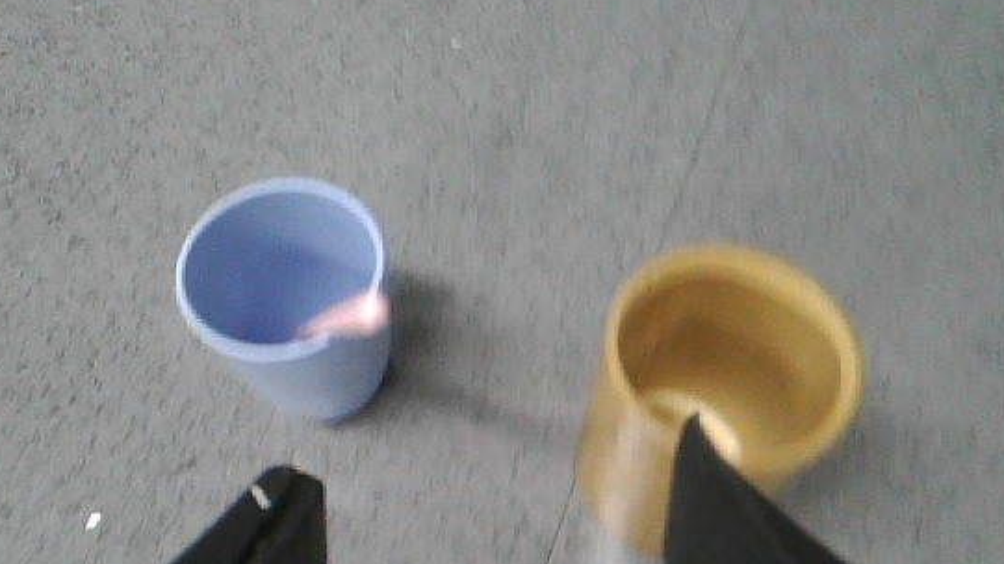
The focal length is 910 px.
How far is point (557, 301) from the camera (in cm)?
45.6
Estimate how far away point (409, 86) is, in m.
0.530
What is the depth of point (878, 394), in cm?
42.9
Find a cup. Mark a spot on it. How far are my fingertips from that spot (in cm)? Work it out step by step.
Where the fingertips would meet: at (496, 526), depth ~ 11.7 cm
Cup: at (724, 334), depth ~ 35.5 cm
Ahead = object depth - fingertip depth = 35.5 - 11.7 = 23.8 cm
Right of the fingertips ~ 9.5 cm
Down from the fingertips ~ -0.9 cm
Total distance = sqrt(ahead**2 + right**2 + down**2) = sqrt(23.8**2 + 9.5**2 + (-0.9)**2) = 25.6 cm
